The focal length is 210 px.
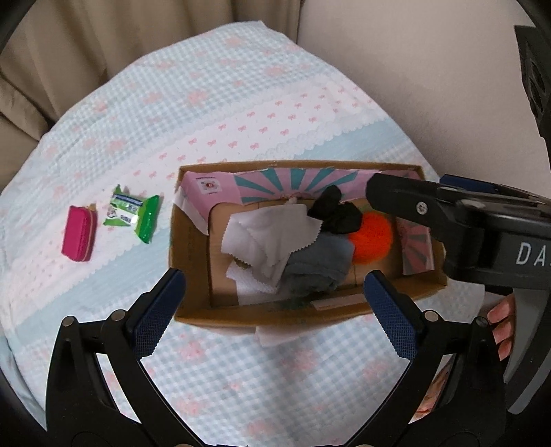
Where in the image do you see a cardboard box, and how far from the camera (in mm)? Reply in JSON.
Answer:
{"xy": [193, 309], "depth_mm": 203}

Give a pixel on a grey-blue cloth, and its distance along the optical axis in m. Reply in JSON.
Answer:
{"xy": [317, 268], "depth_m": 0.217}

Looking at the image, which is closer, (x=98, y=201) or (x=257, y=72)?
(x=98, y=201)

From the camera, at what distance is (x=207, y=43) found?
0.40m

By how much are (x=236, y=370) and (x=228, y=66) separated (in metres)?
0.58

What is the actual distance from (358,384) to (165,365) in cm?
29.2

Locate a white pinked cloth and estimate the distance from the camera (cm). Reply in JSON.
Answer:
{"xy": [269, 234], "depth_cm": 23.4}

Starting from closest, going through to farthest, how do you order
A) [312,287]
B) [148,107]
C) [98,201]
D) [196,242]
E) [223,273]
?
[312,287]
[196,242]
[223,273]
[98,201]
[148,107]

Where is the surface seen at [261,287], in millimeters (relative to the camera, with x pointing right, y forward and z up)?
(-16, 258, -94)

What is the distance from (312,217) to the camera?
0.24 metres

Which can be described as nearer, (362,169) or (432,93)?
(362,169)

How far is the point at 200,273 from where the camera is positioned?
0.24 metres

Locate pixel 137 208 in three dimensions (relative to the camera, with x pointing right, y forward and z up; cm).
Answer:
(-19.9, 26.3, 0.6)

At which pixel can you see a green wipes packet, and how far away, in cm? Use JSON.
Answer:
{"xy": [133, 217], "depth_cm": 26.1}

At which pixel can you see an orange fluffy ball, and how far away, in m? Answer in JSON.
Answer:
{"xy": [374, 241], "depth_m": 0.235}

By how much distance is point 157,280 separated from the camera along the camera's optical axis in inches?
10.62

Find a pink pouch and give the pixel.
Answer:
[78,234]

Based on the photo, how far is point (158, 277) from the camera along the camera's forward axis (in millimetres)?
271

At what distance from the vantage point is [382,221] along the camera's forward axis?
23.8cm

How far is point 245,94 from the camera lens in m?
0.37

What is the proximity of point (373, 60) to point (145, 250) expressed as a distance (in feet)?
2.21

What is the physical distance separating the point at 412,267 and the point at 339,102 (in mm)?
328

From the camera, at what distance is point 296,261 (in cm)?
22.1
